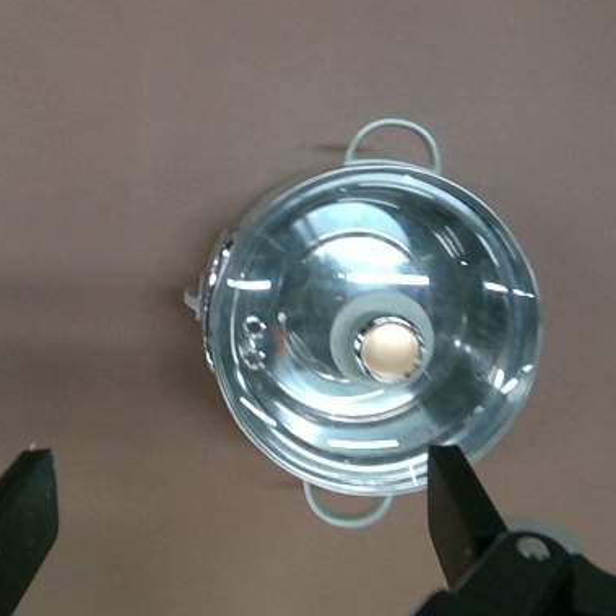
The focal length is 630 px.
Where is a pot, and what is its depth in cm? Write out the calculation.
Pixel: (368, 303)
Endpoints: (237, 423), (507, 231)
Span in pixels = sqrt((507 - 237)^2 + (423 - 231)^2) = 331 px
Real span: about 24.6 cm
Distance = focal length * real span / span in pixels = 630 * 24.6 / 331 = 46.8 cm
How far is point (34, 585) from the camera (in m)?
0.585
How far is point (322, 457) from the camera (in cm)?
47.9
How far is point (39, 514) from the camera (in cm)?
13.9
